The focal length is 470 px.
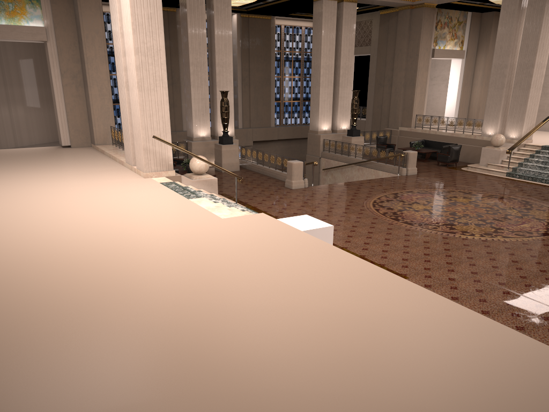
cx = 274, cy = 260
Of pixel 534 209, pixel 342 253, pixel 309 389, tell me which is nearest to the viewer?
pixel 309 389

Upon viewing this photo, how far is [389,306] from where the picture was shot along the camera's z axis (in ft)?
15.6

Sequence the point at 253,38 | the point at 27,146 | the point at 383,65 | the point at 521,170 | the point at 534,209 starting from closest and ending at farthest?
the point at 534,209 < the point at 521,170 < the point at 27,146 < the point at 383,65 < the point at 253,38

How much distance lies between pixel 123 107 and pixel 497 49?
1431cm

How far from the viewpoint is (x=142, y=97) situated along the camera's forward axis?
411 inches

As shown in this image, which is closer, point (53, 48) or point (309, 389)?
point (309, 389)

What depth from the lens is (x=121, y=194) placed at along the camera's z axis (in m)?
9.41

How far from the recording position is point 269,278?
543cm

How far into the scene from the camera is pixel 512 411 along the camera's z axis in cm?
325

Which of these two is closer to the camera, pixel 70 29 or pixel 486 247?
pixel 486 247

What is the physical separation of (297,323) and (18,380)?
233 centimetres

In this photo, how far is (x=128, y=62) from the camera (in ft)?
34.6

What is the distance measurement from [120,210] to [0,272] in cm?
295

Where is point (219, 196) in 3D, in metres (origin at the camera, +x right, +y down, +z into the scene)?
(-1.35, -1.56, 11.58)

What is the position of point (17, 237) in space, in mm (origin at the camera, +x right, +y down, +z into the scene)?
(-3690, -329, 6794)

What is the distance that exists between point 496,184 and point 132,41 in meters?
11.8

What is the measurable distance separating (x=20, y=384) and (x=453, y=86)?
2567cm

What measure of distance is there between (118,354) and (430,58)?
23.2 metres

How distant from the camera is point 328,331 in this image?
428cm

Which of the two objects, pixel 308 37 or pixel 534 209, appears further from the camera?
pixel 308 37

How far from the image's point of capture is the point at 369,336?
4.19 meters

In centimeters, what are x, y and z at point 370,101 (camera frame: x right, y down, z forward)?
(499, -825, 2450)

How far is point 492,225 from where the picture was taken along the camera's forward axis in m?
11.0
